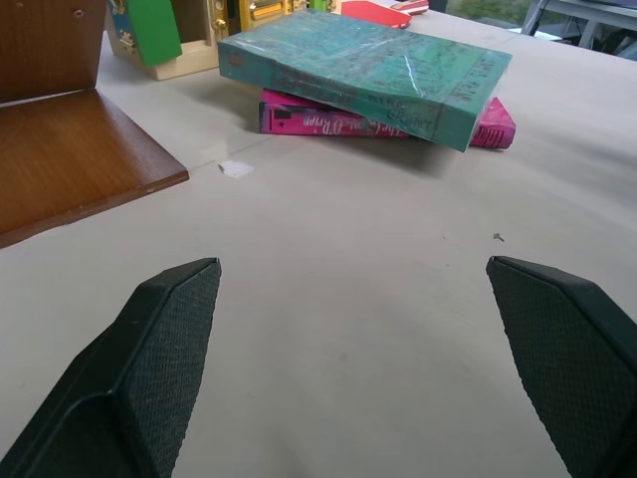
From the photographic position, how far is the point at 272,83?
13.32 inches

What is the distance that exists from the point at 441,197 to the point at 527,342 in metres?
0.210

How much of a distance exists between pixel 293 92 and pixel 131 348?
30.6 centimetres

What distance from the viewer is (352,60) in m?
0.345

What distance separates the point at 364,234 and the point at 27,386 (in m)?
0.182

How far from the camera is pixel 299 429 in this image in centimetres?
14.6

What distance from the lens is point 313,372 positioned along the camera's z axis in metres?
0.165

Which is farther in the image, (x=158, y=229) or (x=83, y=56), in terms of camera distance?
(x=83, y=56)

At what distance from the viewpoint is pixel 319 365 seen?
16.8cm

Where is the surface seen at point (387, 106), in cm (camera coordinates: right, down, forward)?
(5.3, -10.4, 30.1)

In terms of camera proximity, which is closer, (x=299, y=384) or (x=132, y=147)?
(x=299, y=384)

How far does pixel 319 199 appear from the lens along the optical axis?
26.7 centimetres

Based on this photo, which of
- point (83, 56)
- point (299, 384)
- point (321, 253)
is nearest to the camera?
point (299, 384)

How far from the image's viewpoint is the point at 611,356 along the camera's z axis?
0.061 m

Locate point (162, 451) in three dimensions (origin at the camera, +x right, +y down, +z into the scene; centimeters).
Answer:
(-2.6, 3.6, 6.6)

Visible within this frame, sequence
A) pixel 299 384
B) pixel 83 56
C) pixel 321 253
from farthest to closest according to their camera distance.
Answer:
pixel 83 56
pixel 321 253
pixel 299 384

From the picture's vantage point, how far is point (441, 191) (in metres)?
0.290

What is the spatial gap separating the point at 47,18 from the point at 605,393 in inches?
13.91

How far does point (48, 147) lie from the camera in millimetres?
277

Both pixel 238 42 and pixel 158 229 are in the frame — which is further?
pixel 238 42

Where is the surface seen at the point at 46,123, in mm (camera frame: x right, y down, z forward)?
(-211, -92, 301)

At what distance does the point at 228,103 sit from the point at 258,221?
0.622 feet

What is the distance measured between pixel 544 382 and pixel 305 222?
181mm
